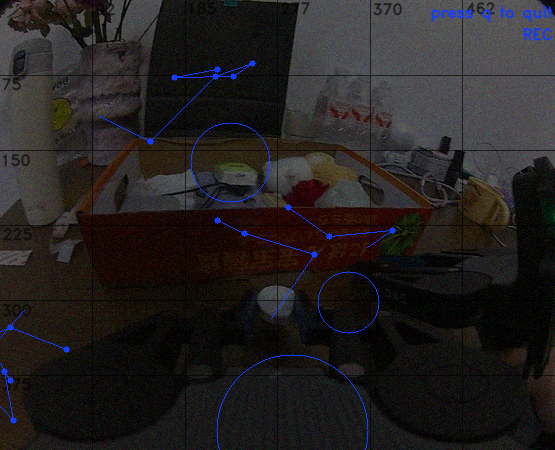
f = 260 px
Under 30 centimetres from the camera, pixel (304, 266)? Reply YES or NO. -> YES
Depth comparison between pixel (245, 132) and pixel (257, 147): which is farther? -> pixel (245, 132)
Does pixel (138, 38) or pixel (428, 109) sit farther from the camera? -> pixel (428, 109)
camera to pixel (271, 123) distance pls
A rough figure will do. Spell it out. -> forty-four centimetres
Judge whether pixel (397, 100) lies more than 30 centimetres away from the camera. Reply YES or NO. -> YES
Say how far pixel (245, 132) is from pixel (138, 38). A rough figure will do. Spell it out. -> thirty-one centimetres
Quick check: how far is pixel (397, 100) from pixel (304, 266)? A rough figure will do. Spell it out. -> fifty-nine centimetres
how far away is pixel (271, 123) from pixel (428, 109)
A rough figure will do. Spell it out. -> fifty centimetres
